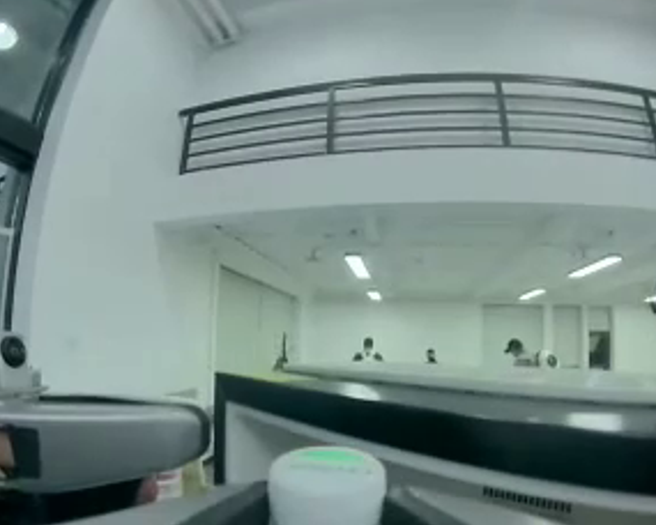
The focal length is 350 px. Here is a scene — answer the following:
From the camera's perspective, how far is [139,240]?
3.019m

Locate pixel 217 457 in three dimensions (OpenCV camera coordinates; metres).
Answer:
(-0.097, 0.165, 0.260)

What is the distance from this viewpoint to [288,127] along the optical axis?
3325mm

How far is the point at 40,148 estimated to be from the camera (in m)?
2.225

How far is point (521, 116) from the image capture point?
113.63 inches

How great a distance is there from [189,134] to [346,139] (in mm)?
1702

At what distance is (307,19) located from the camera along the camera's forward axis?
12.272 feet

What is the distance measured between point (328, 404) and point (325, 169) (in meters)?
2.886

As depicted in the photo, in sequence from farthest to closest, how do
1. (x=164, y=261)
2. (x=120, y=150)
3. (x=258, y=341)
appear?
(x=258, y=341) > (x=164, y=261) > (x=120, y=150)

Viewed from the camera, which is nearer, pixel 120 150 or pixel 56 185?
pixel 56 185

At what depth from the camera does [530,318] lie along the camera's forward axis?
6.513 meters

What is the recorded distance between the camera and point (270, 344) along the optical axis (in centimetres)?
622.3

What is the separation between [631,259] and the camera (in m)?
3.901

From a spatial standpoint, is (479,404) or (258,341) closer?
(479,404)

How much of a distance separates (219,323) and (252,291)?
3.663 ft

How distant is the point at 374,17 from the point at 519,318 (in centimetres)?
602.2

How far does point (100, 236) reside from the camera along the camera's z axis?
2576 mm

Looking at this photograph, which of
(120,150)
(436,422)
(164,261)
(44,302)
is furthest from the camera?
(164,261)

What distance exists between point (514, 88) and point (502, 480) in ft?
12.272

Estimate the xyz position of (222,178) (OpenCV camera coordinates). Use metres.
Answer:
(-0.981, -0.796, 3.164)

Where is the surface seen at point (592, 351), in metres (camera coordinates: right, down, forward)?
(5.699, 1.739, 6.143)

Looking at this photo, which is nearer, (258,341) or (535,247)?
(535,247)

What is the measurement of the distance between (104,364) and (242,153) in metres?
2.333
